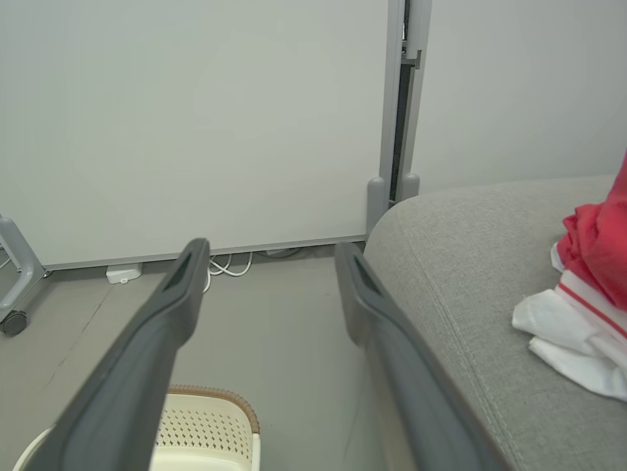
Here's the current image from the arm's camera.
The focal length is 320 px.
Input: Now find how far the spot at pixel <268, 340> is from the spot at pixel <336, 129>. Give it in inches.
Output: 19.0 inches
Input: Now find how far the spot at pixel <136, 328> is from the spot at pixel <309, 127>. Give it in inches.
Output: 26.4 inches
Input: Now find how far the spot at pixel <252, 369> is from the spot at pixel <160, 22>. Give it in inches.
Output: 27.1 inches
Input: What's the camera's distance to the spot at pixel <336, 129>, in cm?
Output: 70.0 centimetres
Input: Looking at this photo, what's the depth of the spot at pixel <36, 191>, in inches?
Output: 27.3 inches
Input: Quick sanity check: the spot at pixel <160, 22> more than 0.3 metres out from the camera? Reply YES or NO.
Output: YES
